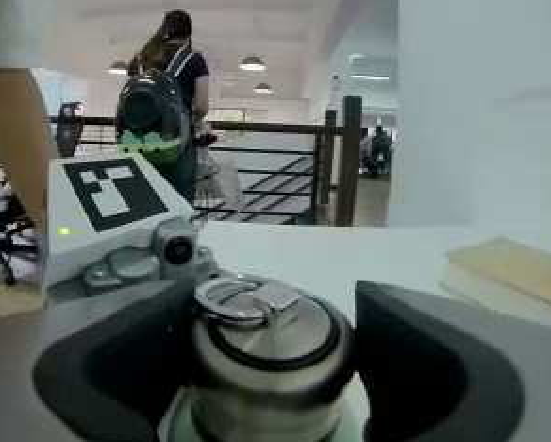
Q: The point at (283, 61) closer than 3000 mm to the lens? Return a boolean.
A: false
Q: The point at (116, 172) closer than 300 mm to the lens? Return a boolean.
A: true
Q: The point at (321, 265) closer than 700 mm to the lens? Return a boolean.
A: true
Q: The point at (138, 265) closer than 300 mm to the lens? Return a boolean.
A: true
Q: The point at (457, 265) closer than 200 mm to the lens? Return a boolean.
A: false
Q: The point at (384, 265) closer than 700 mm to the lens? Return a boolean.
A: true
